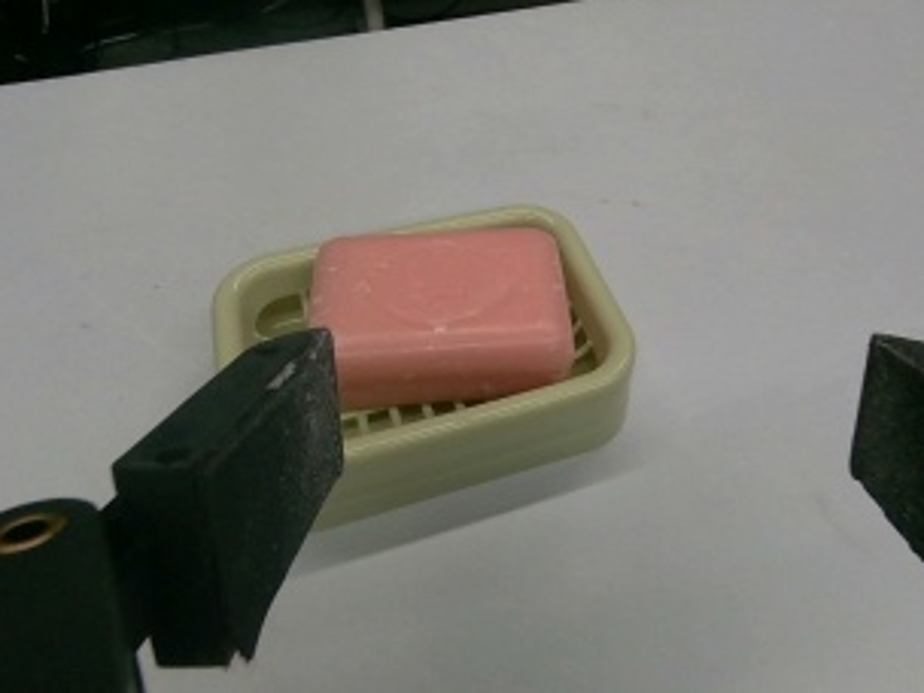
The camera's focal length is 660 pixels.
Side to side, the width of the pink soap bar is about 69 millimetres.
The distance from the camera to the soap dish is 182 millimetres.
